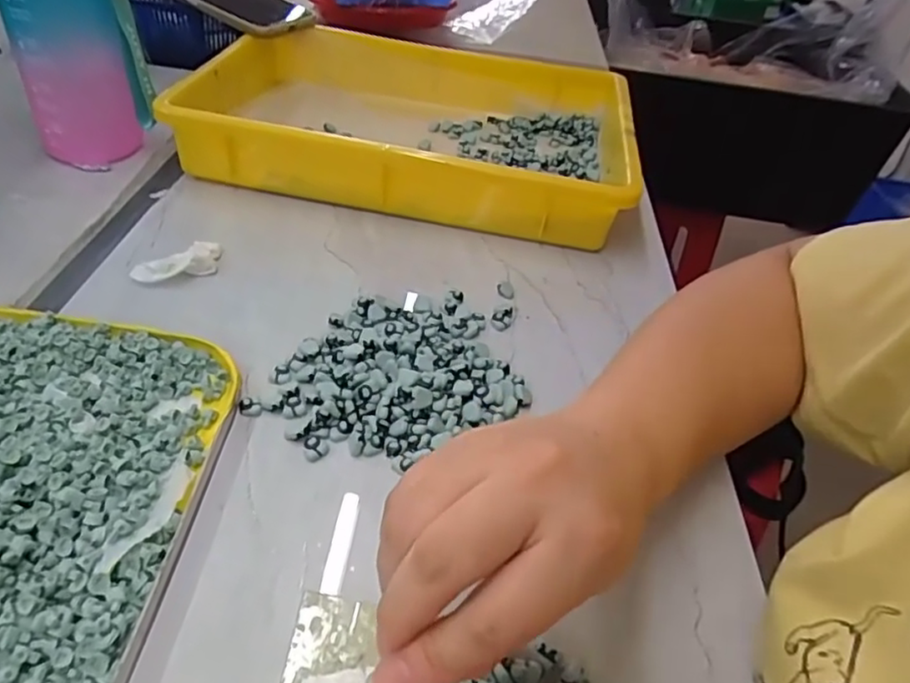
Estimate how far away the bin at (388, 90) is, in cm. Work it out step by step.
Opposite edges: (156, 98), (643, 180)
Real span ≈ 44.0 cm
Span in the image = √((643 − 156)² + (180 − 98)²) = 494 px
Focal length ≈ 630 px
Distance from the camera = focal length × real span / span in the image = 630 × 44.0 / 494 = 56.1 cm
